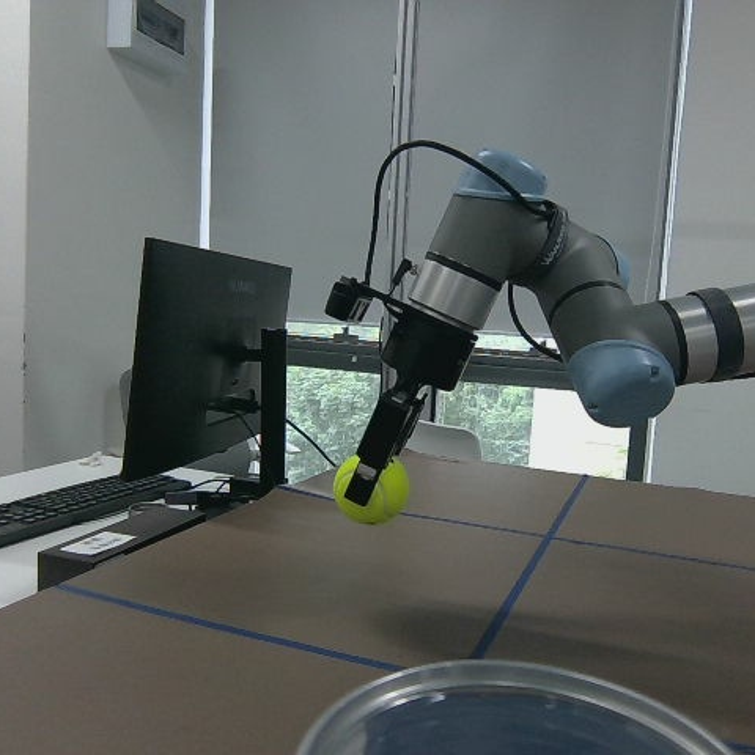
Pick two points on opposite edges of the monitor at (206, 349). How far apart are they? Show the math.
True size ≈ 31.3 cm
Opposite edges: (202, 458), (211, 250)
Size in pixels = √((211 - 202)² + (458 - 250)²) = 208 px
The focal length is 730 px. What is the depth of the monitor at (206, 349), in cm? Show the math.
Distance = focal length × true size / size in pixels = 730 × 31.3 / 208 = 109.9 cm
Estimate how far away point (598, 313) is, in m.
0.579
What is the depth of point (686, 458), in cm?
236.2
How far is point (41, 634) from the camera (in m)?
0.587
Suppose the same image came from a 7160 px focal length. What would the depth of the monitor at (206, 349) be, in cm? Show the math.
Distance = focal length × true size / size in pixels = 7160 × 31.3 / 208 = 1077.4 cm
